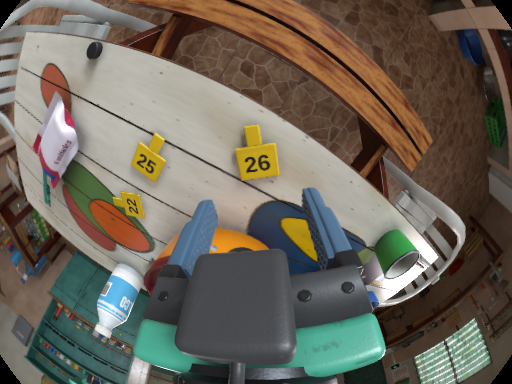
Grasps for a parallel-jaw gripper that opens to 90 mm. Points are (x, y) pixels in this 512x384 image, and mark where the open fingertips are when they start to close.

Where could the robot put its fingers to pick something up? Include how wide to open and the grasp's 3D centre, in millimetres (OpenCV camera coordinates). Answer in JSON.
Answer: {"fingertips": [[92, 67], [102, 33]], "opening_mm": 46, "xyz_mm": [-200, -178, 114]}

